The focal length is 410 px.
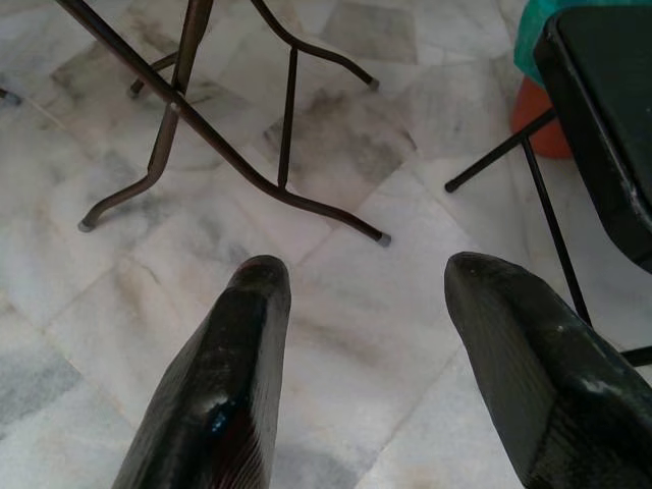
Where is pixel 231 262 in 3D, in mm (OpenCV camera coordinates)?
(-188, 42, 813)

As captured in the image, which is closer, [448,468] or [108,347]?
[448,468]

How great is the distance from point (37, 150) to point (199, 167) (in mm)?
408

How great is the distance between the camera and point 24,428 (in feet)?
2.22

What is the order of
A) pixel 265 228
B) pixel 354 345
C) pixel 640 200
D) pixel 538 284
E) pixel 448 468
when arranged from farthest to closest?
1. pixel 265 228
2. pixel 354 345
3. pixel 448 468
4. pixel 640 200
5. pixel 538 284

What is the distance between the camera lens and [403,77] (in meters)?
1.07

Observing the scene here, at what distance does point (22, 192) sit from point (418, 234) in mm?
876

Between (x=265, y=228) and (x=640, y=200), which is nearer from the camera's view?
(x=640, y=200)

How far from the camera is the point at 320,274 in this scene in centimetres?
79.6

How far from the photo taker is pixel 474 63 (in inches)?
43.16

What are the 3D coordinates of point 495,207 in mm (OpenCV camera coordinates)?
(358, -72, 868)

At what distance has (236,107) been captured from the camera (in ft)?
3.39

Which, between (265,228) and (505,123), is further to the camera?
(505,123)

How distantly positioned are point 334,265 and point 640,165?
523 millimetres

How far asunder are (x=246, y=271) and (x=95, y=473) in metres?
0.75

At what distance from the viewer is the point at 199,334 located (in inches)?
2.67

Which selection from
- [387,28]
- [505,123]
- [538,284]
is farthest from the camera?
[387,28]

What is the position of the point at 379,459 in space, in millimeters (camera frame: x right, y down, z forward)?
(83, 342, 641)

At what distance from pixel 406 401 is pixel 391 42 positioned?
94.3 cm

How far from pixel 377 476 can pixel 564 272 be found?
1.382ft

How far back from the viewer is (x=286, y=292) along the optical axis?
3.51 inches

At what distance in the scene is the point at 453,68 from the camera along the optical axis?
108.5 cm

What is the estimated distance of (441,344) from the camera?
724mm
